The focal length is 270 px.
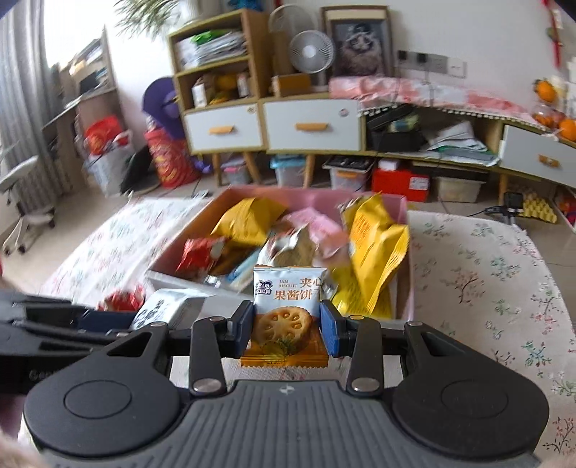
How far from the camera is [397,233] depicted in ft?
0.628

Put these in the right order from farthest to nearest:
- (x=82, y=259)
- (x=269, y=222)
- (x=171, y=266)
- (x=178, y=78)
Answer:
(x=178, y=78), (x=82, y=259), (x=269, y=222), (x=171, y=266)

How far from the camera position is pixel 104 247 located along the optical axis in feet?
1.318

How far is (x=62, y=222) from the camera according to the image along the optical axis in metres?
1.371

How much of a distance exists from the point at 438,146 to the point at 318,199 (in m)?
0.750

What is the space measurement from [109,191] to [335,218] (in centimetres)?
169.5

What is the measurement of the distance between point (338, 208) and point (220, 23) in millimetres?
1005

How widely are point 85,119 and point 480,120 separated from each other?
7.270 feet

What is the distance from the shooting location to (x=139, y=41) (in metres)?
1.089

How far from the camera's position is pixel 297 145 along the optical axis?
101.3 centimetres

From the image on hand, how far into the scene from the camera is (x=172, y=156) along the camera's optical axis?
4.232 feet

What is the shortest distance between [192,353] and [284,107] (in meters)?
1.018

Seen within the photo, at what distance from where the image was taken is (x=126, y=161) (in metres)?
1.418

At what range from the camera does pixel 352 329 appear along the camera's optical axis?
0.098 m

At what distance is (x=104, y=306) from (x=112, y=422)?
10.73 inches

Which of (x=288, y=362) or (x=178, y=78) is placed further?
(x=178, y=78)

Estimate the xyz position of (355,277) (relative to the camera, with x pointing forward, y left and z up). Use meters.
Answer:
(0.242, -0.064, -0.030)

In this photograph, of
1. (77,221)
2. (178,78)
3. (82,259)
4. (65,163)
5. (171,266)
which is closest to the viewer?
(171,266)

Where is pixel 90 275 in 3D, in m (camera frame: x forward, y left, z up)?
(0.343, 0.310, -0.049)

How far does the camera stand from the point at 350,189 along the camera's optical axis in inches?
42.92

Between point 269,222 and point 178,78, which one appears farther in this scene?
point 178,78

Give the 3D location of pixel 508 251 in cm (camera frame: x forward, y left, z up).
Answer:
(27.4, -30.6, -0.8)

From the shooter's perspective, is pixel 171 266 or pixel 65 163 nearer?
pixel 171 266
